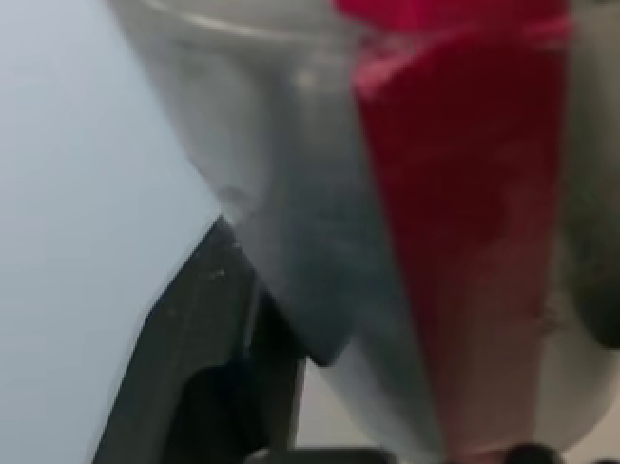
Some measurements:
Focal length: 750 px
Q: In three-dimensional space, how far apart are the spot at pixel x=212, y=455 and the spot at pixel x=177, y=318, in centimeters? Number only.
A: 1.5
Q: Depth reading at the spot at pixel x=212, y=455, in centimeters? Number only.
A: 8.5
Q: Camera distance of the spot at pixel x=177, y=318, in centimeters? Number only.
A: 8.7
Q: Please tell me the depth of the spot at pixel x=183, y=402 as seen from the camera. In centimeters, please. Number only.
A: 8.0
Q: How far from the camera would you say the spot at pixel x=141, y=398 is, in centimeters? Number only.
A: 8.0
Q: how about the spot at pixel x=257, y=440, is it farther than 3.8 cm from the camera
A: Yes
